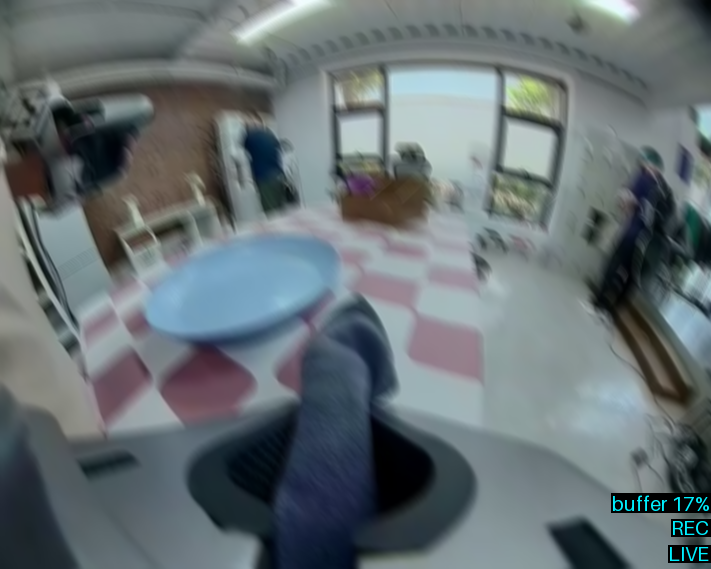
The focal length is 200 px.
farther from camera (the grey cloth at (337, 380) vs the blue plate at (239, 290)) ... The blue plate
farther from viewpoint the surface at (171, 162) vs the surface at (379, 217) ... The surface at (171, 162)
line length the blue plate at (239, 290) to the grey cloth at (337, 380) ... 0.239 m
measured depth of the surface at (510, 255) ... 2.607 m
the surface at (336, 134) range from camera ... 3.227 m
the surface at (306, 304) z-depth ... 0.191 m
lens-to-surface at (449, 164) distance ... 2.890 m
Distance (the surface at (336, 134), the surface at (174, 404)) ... 4.174 m
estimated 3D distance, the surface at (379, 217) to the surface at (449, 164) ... 3.270 m
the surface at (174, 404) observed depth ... 0.108 m
